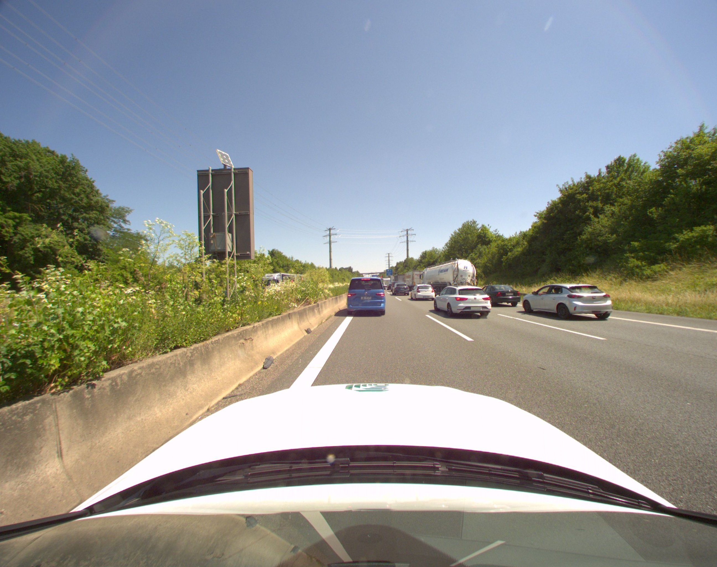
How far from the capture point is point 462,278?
24.5m

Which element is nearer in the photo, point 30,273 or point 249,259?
point 249,259

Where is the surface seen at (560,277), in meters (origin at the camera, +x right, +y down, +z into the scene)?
(19.68, -0.44, 26.74)

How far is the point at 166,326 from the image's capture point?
3226 mm

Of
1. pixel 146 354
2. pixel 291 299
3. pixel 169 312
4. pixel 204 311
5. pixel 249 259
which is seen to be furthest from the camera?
pixel 291 299

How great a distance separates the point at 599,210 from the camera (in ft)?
86.9

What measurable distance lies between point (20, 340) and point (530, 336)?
913 cm

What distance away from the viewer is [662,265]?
18025 mm

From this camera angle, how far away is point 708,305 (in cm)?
1126

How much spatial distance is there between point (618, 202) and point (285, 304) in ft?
104

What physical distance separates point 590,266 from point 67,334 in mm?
32062

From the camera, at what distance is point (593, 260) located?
24155 millimetres

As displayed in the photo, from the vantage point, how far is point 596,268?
79.1 feet

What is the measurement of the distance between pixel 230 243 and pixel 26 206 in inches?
1820

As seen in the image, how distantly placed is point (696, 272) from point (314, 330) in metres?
23.0

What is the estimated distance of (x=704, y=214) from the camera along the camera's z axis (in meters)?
18.4

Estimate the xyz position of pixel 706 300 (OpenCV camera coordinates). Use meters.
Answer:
(14.97, 0.81, 11.70)

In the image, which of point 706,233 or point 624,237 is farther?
point 624,237

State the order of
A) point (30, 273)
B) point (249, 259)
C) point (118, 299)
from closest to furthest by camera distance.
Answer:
point (118, 299), point (249, 259), point (30, 273)

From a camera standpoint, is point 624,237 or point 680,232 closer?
point 680,232

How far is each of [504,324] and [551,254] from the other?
26.3 metres

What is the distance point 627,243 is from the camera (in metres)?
22.7

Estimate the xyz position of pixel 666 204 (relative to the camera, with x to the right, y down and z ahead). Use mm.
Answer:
(22497, -5649, 19943)
